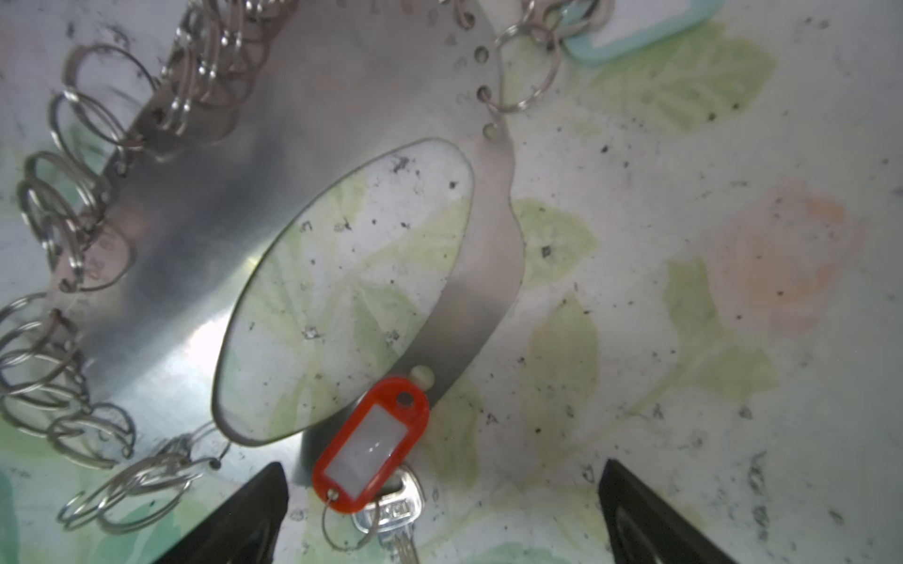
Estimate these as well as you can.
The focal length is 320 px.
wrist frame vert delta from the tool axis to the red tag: up 0.2 cm
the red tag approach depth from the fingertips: 1.0 cm
